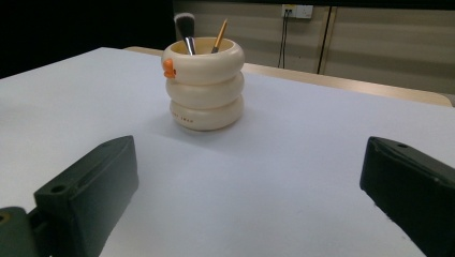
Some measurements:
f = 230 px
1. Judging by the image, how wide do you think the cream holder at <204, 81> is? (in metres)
0.094 m.
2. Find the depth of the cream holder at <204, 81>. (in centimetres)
26.2 cm.
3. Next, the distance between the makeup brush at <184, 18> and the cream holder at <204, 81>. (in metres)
0.100 m.
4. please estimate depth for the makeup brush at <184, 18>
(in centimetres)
29.7 cm.
